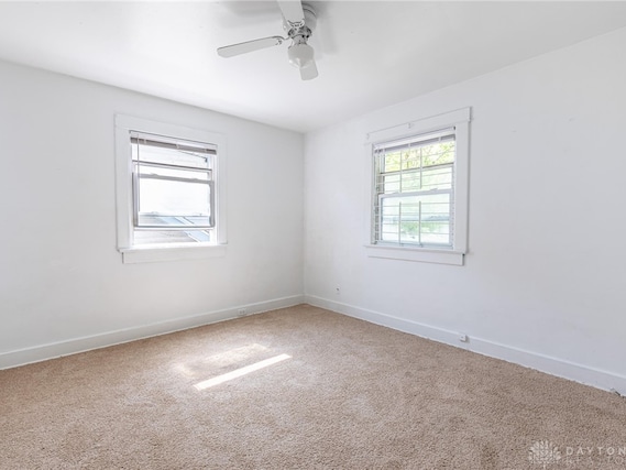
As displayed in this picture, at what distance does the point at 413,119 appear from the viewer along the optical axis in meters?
3.37

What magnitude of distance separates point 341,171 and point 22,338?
3.57m

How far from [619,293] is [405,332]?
1.72 metres

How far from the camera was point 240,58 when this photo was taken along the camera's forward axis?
247cm

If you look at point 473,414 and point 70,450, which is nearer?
point 70,450

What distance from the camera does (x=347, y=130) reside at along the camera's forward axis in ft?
13.2

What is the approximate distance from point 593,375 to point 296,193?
347 cm

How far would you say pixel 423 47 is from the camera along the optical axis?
7.84 ft

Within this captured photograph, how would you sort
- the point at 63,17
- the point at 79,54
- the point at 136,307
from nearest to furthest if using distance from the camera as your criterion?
the point at 63,17, the point at 79,54, the point at 136,307

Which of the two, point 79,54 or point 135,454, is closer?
point 135,454

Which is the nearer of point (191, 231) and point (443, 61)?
point (443, 61)

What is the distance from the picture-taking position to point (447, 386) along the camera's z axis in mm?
2327

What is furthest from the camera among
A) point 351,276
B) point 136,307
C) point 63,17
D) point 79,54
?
point 351,276

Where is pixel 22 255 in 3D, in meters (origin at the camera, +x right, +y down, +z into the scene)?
(-2.37, 0.17, 2.52)

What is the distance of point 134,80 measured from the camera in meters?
2.83

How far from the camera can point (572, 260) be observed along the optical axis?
97.2 inches

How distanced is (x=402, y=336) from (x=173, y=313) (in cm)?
241

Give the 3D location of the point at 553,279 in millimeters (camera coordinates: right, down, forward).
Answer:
(1831, 336, 2552)

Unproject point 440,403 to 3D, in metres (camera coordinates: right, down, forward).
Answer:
(0.81, 1.08, 2.11)

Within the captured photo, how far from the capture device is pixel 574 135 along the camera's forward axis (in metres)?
2.44

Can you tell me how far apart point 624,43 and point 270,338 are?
3.54 metres

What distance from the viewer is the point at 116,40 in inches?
85.9

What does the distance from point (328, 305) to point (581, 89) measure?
324 centimetres
